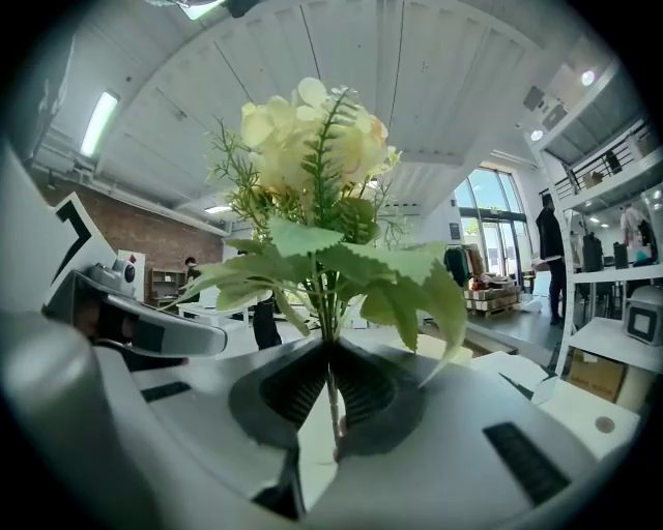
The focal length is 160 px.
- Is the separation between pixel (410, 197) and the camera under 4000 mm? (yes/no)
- yes
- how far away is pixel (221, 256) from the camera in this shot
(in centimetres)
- Depth: 429.0 cm.
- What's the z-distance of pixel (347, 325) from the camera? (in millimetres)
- 3319 mm, roughly.
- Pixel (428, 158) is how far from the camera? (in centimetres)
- Roughly 180.9 cm.
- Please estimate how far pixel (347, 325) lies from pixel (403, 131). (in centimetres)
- Roughly 357.2 cm.
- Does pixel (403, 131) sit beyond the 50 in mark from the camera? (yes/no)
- yes
